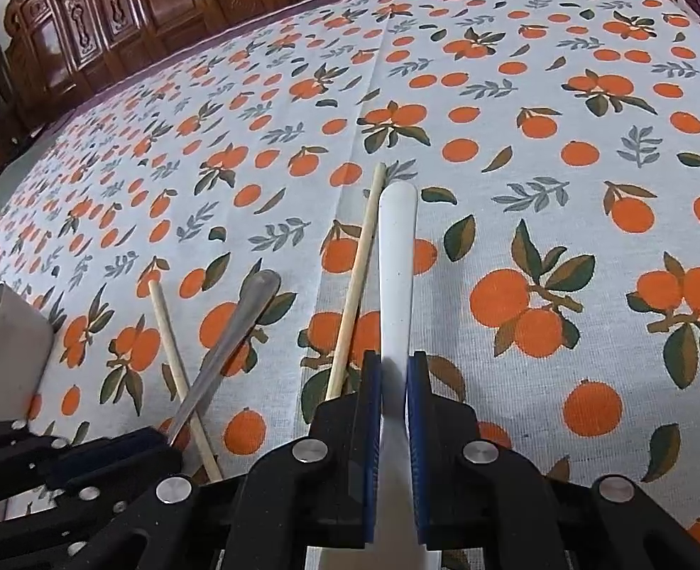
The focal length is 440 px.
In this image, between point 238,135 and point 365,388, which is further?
point 238,135

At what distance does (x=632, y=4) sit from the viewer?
0.282 m

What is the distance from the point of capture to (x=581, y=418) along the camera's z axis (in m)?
0.129

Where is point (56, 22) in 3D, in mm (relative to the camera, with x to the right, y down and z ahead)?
(-1232, -1017, 1234)

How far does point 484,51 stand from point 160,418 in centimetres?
33.2

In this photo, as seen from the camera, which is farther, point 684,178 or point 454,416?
point 684,178

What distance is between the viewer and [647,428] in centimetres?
11.6

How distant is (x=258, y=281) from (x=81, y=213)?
0.955ft

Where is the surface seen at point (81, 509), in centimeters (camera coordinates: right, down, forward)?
(-9.4, 7.8, 11.6)

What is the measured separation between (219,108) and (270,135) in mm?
124

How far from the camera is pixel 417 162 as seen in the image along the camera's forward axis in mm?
238

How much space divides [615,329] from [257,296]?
166mm

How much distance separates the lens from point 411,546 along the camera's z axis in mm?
98

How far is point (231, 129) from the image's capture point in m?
0.355

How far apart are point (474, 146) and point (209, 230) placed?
17.1 centimetres

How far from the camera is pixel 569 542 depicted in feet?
0.204

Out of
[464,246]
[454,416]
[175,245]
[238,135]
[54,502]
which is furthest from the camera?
[238,135]

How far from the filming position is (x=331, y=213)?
0.776 feet

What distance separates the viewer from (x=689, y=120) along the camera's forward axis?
0.182m

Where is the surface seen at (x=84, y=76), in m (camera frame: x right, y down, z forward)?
(-1.094, -0.802, 1.373)

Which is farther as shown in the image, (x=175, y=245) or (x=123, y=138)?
(x=123, y=138)

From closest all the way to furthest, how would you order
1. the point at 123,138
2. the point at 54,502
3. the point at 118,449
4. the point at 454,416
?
the point at 454,416 → the point at 54,502 → the point at 118,449 → the point at 123,138

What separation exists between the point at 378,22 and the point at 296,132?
8.22 inches
